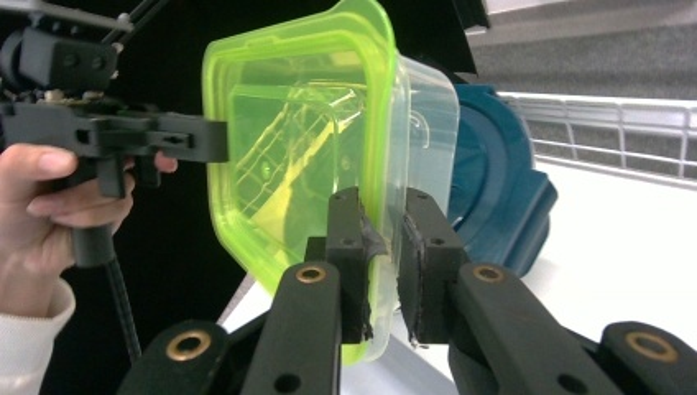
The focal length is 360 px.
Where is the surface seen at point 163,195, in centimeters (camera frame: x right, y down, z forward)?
(-60.9, -0.7, 117.6)

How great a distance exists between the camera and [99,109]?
0.720 feet

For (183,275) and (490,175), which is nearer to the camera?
(490,175)

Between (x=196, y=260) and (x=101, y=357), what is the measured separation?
43.0 centimetres

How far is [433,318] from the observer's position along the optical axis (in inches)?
3.03

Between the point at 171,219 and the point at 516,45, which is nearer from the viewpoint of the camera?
the point at 171,219

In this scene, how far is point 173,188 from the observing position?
3.895 feet

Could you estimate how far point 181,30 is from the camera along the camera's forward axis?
39.18 inches

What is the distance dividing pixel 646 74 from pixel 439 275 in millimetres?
1644

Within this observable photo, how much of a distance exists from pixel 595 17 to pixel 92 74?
193.3cm

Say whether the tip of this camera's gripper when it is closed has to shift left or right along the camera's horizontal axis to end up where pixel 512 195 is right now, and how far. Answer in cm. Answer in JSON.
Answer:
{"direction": "right", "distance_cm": 6.3}

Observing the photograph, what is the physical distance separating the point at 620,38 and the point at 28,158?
184.8 centimetres

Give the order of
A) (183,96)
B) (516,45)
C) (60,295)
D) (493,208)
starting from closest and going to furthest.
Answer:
1. (493,208)
2. (60,295)
3. (183,96)
4. (516,45)

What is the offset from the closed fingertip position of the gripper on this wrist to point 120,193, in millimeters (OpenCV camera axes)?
(-153, -9, 113)

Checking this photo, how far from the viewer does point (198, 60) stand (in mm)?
1050

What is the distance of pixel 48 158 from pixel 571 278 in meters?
0.435

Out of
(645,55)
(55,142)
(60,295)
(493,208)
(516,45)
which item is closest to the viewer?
(493,208)

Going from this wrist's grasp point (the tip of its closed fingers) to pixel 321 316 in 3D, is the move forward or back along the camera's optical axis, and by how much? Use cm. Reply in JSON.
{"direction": "back", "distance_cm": 5.5}

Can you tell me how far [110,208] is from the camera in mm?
254

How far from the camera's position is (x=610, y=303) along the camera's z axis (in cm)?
32.8

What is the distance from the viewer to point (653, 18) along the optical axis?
4.492 ft

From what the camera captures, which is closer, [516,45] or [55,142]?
[55,142]

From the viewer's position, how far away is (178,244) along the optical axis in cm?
125.9

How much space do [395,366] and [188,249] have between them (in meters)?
1.072

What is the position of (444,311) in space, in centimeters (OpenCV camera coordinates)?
(2.1, 2.4, 7.6)

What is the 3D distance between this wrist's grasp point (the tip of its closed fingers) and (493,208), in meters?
0.071

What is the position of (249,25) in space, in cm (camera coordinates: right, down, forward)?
(-30.4, -52.7, 109.3)
